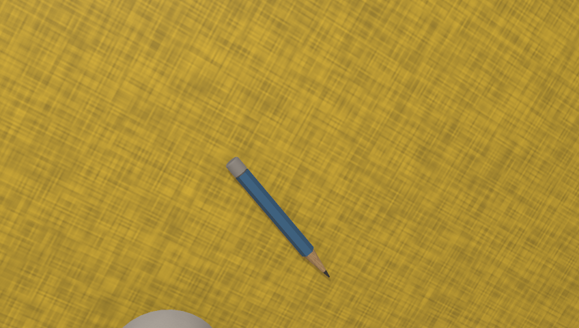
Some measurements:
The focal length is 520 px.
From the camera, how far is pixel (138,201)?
About 34.7 cm from the camera.
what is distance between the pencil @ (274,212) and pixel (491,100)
I get 17.6 cm.
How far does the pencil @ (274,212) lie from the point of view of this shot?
Estimated at 35.3 cm.
